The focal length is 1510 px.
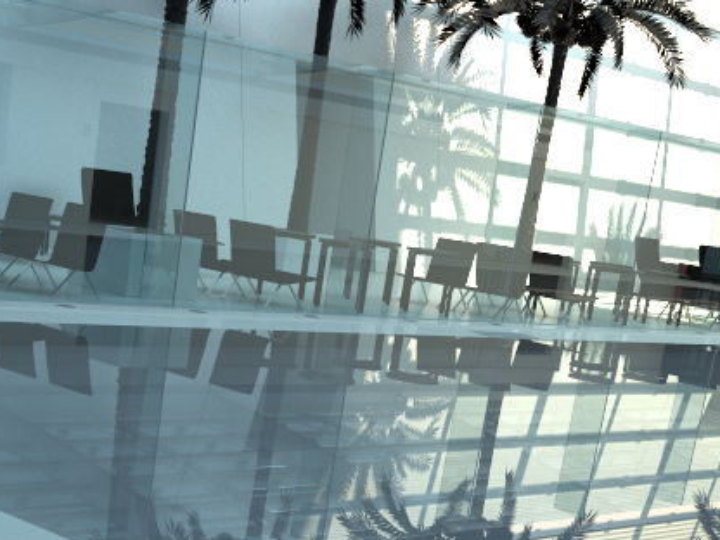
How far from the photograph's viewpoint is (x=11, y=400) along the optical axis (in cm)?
888

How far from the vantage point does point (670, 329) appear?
75.2ft

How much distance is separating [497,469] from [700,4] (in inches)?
1127

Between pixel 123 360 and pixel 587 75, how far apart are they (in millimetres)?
18898

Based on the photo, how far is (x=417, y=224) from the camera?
1818cm

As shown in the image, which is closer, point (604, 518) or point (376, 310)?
point (604, 518)

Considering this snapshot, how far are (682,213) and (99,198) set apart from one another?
34.9 ft

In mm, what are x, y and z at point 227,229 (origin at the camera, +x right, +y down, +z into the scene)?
(-1360, -401, 15898)

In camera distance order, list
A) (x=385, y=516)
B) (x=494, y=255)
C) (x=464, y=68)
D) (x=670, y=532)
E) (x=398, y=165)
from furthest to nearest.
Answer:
(x=464, y=68) → (x=494, y=255) → (x=398, y=165) → (x=670, y=532) → (x=385, y=516)

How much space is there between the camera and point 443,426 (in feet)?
34.1

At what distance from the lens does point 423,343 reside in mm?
16015

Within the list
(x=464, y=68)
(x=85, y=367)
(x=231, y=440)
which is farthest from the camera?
(x=464, y=68)

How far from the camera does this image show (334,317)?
1704 cm

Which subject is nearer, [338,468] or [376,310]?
[338,468]

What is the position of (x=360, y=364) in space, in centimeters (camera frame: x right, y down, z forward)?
(1, 81, 1334)

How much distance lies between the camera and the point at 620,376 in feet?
51.0

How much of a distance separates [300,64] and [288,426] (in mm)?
7557

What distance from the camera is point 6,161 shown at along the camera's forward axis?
45.1 feet

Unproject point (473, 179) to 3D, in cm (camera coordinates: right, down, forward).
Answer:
(133, -102, 1883)

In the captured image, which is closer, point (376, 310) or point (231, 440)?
point (231, 440)

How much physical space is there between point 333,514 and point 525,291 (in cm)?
1317

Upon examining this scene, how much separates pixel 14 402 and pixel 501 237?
11.3m

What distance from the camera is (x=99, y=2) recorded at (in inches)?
895
